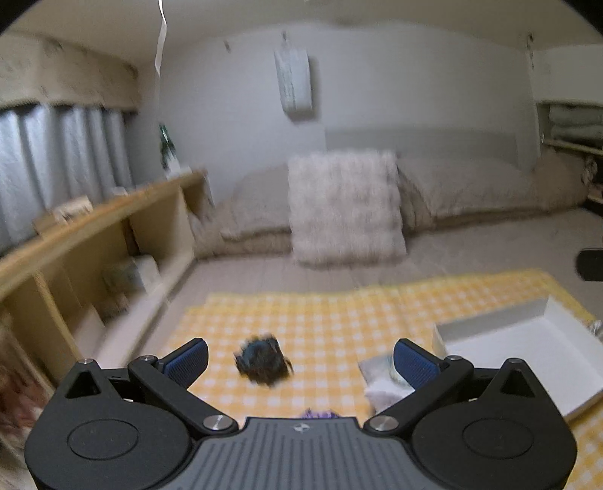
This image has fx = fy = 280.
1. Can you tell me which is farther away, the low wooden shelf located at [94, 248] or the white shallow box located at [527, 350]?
the low wooden shelf
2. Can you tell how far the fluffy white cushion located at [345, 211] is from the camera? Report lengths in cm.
about 80.9 cm
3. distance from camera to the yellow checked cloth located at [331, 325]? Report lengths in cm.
about 59.4 cm
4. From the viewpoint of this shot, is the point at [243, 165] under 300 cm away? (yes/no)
yes
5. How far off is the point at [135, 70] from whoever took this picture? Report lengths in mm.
about 920 mm
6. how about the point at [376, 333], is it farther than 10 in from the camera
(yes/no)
yes
